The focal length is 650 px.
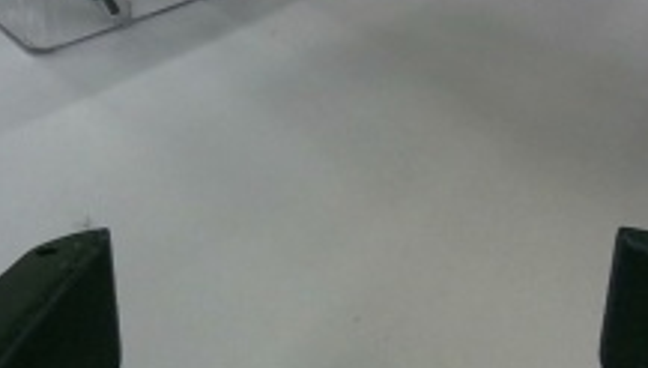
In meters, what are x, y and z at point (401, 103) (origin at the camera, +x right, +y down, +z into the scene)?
(0.031, -0.033, 0.268)

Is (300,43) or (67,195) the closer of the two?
(67,195)

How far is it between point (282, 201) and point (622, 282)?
134mm

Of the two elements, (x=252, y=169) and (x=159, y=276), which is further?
(x=252, y=169)

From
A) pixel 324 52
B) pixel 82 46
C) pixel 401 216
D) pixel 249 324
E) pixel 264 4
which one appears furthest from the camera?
pixel 264 4

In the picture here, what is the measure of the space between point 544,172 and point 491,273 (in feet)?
0.210

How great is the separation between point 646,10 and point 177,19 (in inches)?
10.66

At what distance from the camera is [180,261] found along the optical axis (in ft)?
0.620

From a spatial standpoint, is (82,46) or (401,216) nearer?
(401,216)

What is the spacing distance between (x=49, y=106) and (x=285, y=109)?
0.280ft

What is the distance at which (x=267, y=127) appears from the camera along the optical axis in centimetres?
24.2

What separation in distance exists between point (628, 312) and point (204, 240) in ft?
0.431

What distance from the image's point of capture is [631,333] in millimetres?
92

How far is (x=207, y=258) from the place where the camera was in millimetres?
191

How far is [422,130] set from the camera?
0.848ft

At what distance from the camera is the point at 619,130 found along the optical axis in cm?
28.5

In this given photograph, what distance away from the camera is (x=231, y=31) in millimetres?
285

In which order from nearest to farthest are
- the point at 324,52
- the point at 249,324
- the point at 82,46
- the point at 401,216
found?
the point at 249,324 → the point at 401,216 → the point at 82,46 → the point at 324,52

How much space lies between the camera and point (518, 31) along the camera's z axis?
334 millimetres

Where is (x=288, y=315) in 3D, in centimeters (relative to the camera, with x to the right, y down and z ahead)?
(-1.0, 3.7, 18.2)

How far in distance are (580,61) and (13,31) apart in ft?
0.841

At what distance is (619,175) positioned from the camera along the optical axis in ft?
0.856

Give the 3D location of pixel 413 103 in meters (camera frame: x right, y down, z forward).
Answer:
(0.037, -0.033, 0.270)
